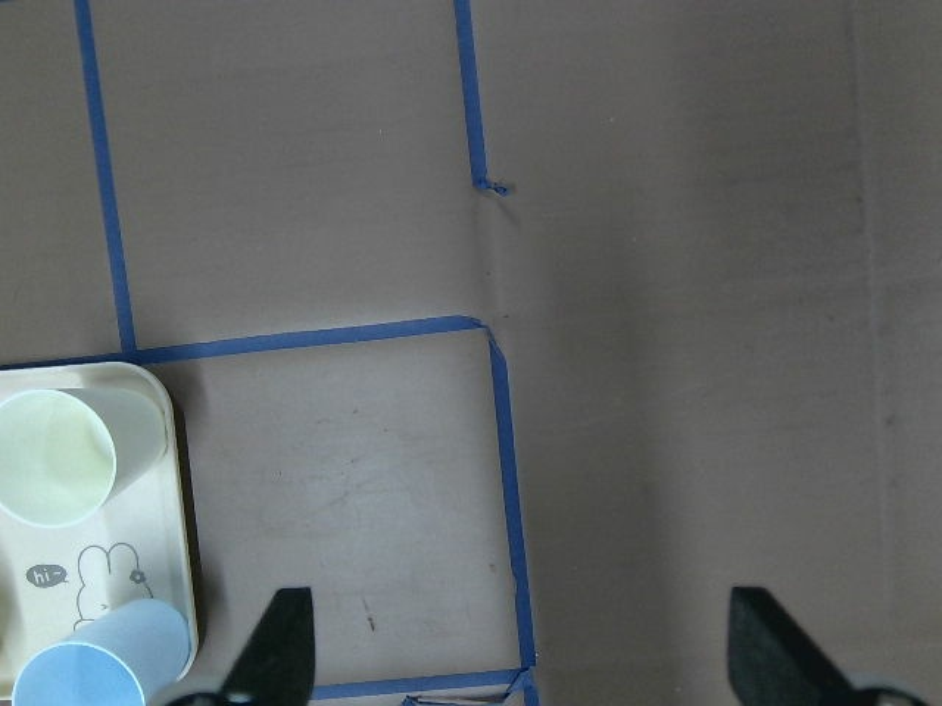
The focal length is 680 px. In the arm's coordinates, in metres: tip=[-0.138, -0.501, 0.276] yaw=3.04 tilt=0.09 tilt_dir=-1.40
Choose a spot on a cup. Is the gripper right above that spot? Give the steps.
Cup: pixel (74, 444)
Where the gripper would land: (508, 431)
Gap right in the image ~ -0.290 m
Gap up in the image ~ -0.005 m
Image right, in the arm's axes = (cos(yaw), sin(yaw)) = (cos(3.04), sin(3.04)) = (-0.995, 0.101)
Image up, in the arm's axes = (-sin(yaw), cos(yaw)) = (-0.101, -0.995)
Move = gap right * image right + gap up * image up = -0.290 * (-0.995, 0.101) + (-0.005) * (-0.101, -0.995) = (0.289, -0.024) m
Target = tip + move = (-0.138, -0.501) + (0.289, -0.024) = (0.151, -0.525) m
Length of the move = sqrt(0.289**2 + (-0.024)**2) = 0.290 m
Lined up (within 0.02 m)? 0.290 >= 0.02, so no
